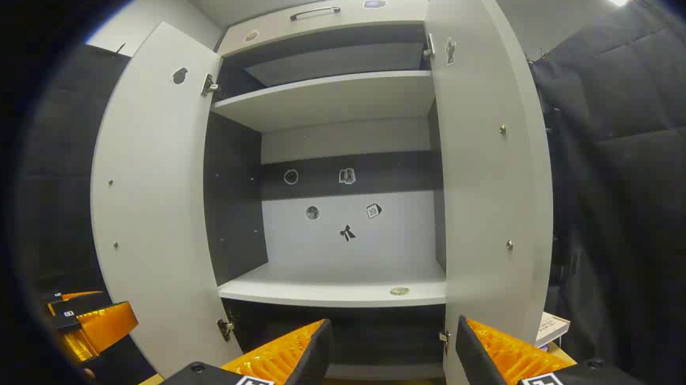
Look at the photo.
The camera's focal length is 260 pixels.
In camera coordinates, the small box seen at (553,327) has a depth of 38.6 cm.
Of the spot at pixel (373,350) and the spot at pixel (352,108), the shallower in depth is the spot at pixel (373,350).
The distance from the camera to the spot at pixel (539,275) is 11.2 cm.
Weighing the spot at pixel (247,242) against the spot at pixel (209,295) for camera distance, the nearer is the spot at pixel (209,295).
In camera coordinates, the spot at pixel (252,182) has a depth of 67.9 cm.
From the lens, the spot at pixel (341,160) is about 69.1 cm away.
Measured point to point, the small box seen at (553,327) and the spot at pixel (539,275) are 59.3 cm apart.
